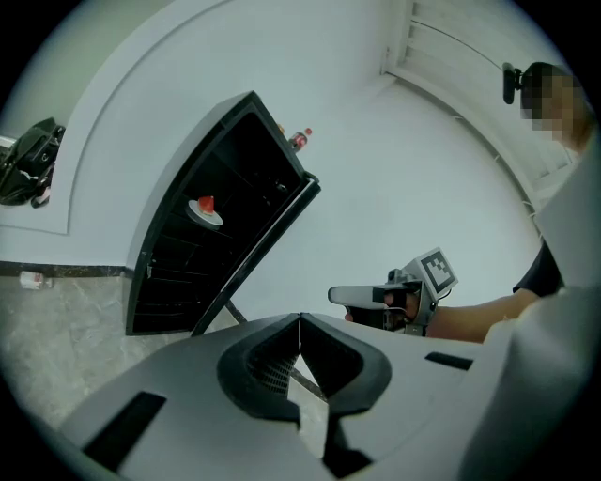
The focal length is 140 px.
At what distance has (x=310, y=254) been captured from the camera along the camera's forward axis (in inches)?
34.84

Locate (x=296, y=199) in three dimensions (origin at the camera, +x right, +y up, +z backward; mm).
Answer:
(-18, 171, -557)

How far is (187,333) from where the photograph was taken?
24.39 inches

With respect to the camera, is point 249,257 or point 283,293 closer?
point 249,257

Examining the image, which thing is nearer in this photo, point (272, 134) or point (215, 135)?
point (215, 135)

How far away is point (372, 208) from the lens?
0.79 meters

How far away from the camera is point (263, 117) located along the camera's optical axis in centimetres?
29.8

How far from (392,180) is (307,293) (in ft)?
2.91

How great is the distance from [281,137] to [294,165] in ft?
0.39

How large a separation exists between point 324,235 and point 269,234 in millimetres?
406

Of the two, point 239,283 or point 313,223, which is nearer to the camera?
point 239,283

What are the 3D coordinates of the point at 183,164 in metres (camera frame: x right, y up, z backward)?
(-0.271, 0.179, -0.250)

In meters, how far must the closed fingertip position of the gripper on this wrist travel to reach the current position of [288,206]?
0.50

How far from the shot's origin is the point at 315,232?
881mm

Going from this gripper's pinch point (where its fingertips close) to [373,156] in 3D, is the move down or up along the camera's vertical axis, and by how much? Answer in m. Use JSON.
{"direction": "up", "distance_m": 0.603}

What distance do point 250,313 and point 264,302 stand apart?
174 millimetres

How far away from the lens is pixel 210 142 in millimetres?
259

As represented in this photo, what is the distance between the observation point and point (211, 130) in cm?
24.3

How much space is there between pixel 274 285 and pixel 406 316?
0.86m

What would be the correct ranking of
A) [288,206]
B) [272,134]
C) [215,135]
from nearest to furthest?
[215,135] < [272,134] < [288,206]

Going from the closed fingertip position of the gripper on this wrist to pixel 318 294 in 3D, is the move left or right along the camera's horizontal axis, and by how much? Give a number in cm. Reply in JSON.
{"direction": "right", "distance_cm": 10.5}

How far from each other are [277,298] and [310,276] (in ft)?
0.92

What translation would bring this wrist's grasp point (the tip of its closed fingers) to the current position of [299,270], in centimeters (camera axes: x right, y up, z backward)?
(-1.8, -12.7, -78.9)

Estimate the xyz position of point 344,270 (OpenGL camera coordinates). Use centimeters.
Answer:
(26.0, -16.8, -82.1)

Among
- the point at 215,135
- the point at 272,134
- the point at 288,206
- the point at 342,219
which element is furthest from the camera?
the point at 342,219

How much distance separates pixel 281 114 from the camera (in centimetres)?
58.1

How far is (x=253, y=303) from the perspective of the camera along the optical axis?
0.98 m
